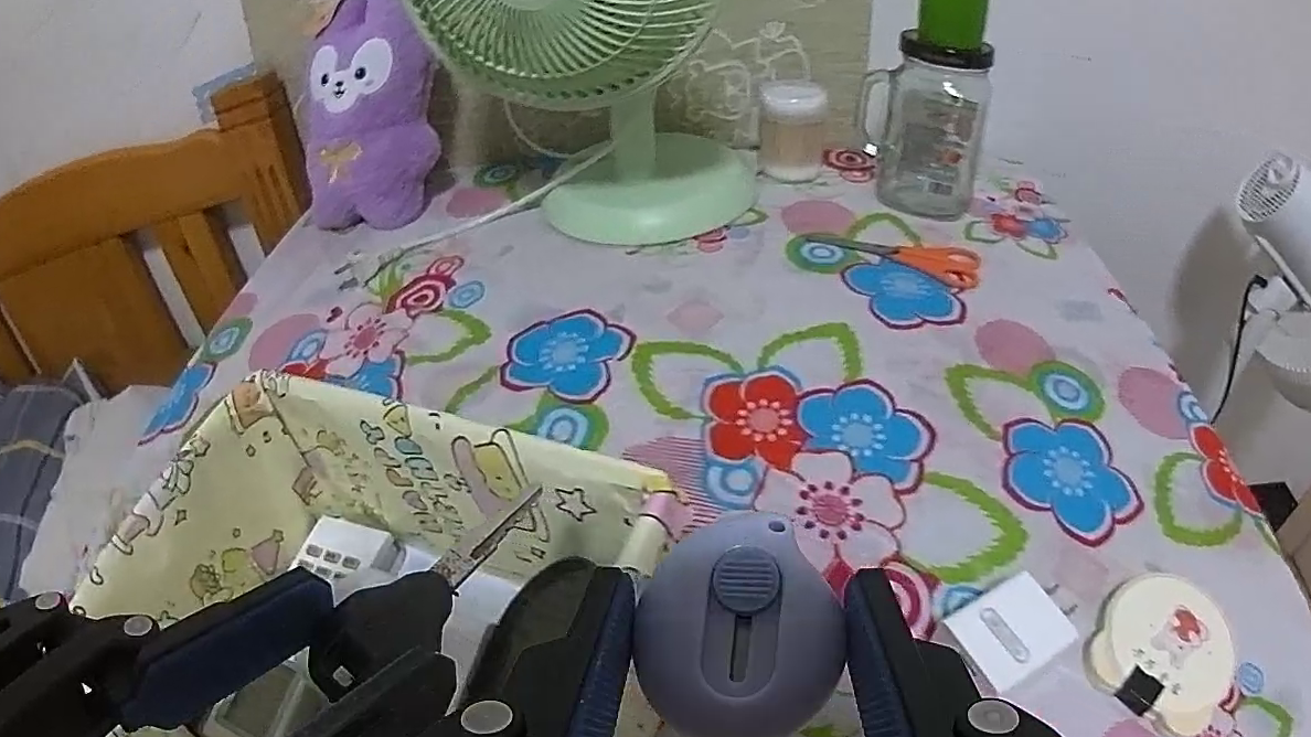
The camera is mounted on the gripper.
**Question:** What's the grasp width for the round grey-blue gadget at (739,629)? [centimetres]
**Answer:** 3.8 centimetres.

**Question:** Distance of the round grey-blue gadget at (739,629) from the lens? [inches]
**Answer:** 4.5 inches.

